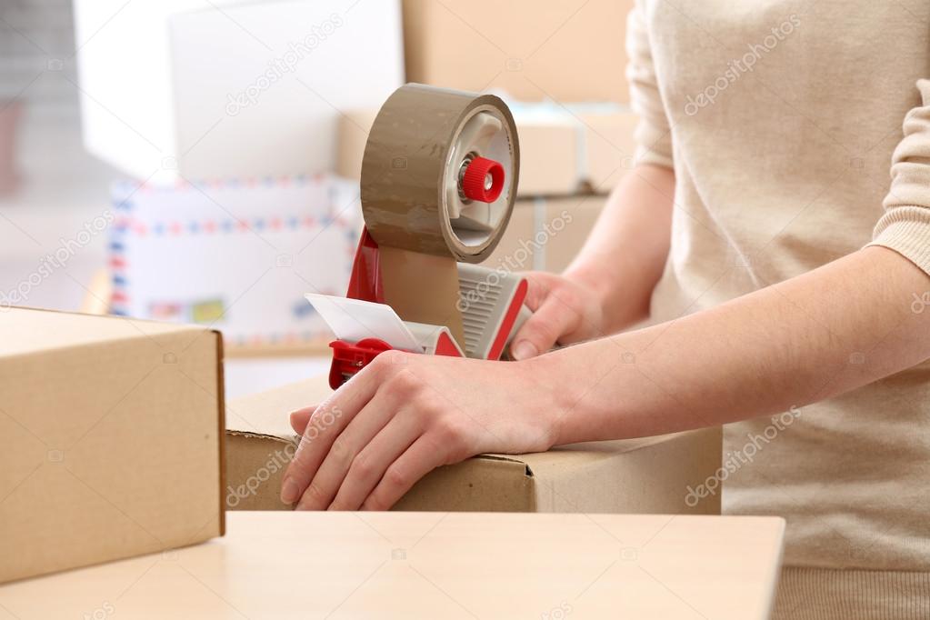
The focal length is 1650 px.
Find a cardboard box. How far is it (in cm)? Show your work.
Pixel: (486, 474)
Edge pixels: (230, 448), (717, 496)
Span in the image = √((717 - 230)² + (496 - 448)²) = 489 px
Physical span ≈ 33.0 cm
Depth = focal length · physical span / span in the image = 1650 · 33.0 / 489 = 111.3 cm
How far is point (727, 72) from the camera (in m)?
1.27
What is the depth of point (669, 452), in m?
1.14
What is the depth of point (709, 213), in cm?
132.9
